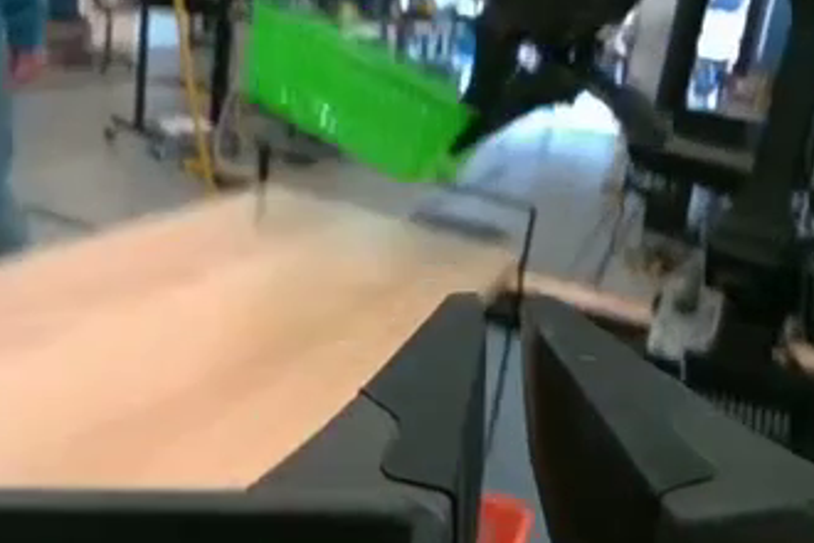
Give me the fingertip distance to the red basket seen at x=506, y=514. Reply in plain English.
The gap between the jaw tips and the red basket seen at x=506, y=514 is about 0.322 m.

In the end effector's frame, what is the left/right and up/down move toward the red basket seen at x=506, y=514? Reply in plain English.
The in-plane displacement from the gripper axis to the red basket seen at x=506, y=514 amounts to 0.031 m to the right and 0.228 m down.

